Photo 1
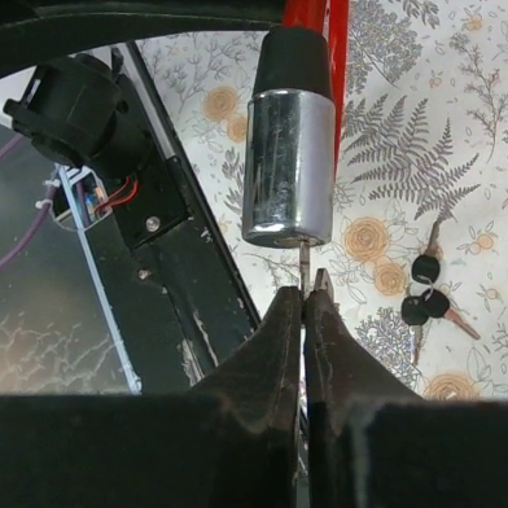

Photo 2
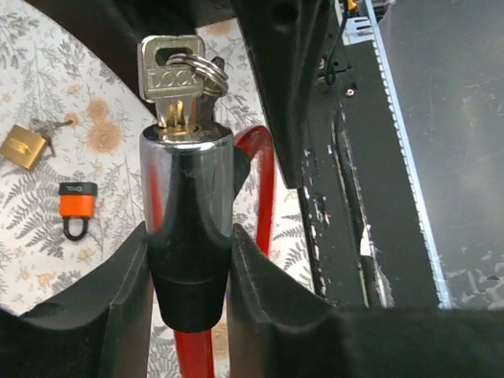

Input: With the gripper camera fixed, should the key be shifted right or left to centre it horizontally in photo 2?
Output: right
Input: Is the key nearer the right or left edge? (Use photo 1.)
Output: right
